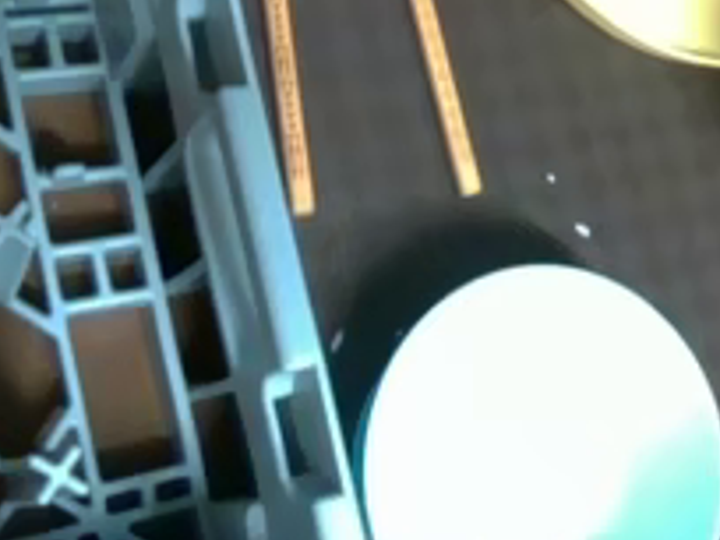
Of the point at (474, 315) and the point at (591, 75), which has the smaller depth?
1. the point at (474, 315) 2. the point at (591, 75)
1. the point at (474, 315)

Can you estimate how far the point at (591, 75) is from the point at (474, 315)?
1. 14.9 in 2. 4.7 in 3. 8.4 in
2. 4.7 in

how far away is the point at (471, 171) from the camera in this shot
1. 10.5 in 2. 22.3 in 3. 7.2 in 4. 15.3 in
4. 15.3 in

